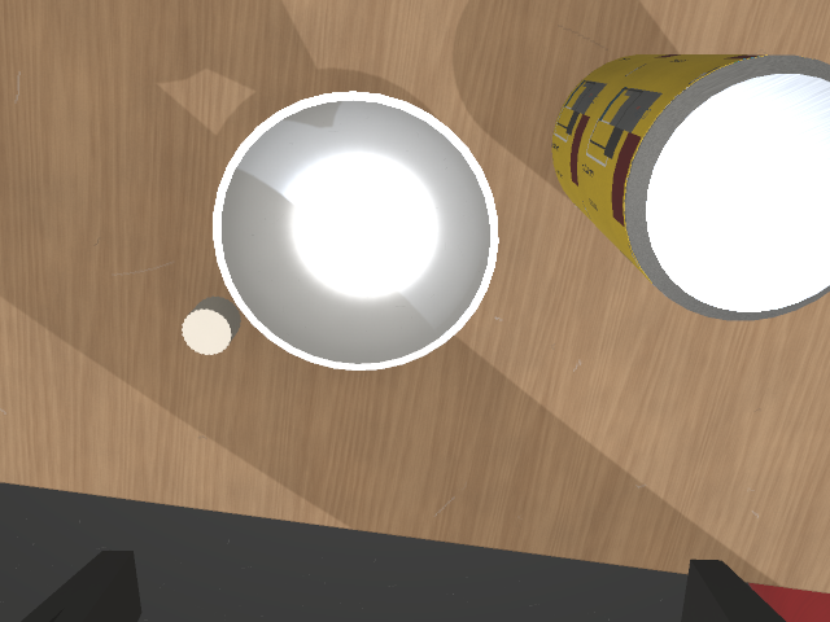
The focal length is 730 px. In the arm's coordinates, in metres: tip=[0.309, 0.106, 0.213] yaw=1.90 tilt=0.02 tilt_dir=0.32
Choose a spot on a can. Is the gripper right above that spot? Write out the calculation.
Can: pixel (707, 175)
Where the gripper would land: (421, 237)
Offset right in the picture ≈ 0.068 m
Offset up in the picture ≈ 0.044 m
Picture right, in the arm's axes = (cos(yaw), sin(yaw)) = (cos(1.90), sin(1.90)) = (-0.323, 0.946)
Picture up, in the arm's axes = (-sin(yaw), cos(yaw)) = (-0.946, -0.323)
Move = offset right × picture right + offset up × picture up = 0.068 × (-0.323, 0.946) + 0.044 × (-0.946, -0.323) = (-0.064, 0.050) m
Target = tip + move = (0.309, 0.106) + (-0.064, 0.050) = (0.245, 0.156) m
Length of the move = √((-0.064)² + 0.050²) = 0.081 m
Lined up (within 0.02 m)? 0.081 ≥ 0.02, so no
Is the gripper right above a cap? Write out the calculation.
Cap: pixel (212, 325)
Where the gripper would land: (421, 237)
Offset right in the picture ≈ -0.087 m
Offset up in the picture ≈ -0.036 m
Picture right, in the arm's axes = (cos(yaw), sin(yaw)) = (cos(1.90), sin(1.90)) = (-0.323, 0.946)
Picture up, in the arm's axes = (-sin(yaw), cos(yaw)) = (-0.946, -0.323)
Move = offset right × picture right + offset up × picture up = -0.087 × (-0.323, 0.946) + (-0.036) × (-0.946, -0.323) = (0.062, -0.071) m
Target = tip + move = (0.309, 0.106) + (0.062, -0.071) = (0.371, 0.035) m
Length of the move = √(0.062² + (-0.071)²) = 0.094 m
Lined up (within 0.02 m)? 0.094 ≥ 0.02, so no
